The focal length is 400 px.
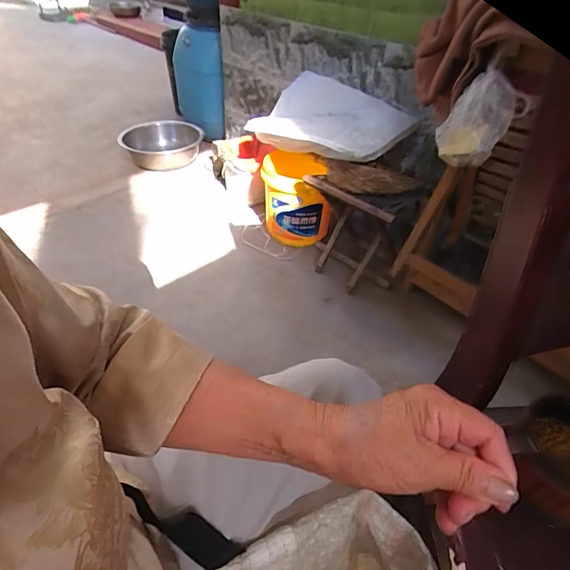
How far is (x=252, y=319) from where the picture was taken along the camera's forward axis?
48.54 inches

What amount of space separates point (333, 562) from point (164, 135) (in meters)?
2.021

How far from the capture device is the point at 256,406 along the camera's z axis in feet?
0.882

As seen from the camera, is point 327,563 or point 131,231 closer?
point 327,563

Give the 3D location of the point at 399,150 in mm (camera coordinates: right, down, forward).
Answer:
(378, -443, 1305)

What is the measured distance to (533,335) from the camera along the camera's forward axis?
1.176 ft

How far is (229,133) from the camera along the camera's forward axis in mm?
1959

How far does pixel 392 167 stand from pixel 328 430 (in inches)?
49.45

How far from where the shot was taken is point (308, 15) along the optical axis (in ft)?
5.094

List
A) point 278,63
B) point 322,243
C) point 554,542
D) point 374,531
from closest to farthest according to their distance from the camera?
1. point 554,542
2. point 374,531
3. point 322,243
4. point 278,63

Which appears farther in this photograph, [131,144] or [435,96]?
[131,144]

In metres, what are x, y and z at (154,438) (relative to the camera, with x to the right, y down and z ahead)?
(-0.094, 0.110, 0.287)

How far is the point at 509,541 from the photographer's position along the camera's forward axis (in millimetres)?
369

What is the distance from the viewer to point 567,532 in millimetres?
360

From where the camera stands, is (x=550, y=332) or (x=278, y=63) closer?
(x=550, y=332)

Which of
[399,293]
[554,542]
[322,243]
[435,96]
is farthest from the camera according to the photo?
[322,243]

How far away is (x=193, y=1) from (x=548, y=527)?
8.055 ft

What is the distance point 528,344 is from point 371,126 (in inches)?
36.94

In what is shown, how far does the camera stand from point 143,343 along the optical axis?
29.2 cm

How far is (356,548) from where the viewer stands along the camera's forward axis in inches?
20.71

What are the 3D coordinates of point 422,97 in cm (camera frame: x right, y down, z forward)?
(36.8, -50.2, 106.3)

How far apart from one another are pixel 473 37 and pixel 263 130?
684mm

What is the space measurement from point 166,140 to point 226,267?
1.032 metres
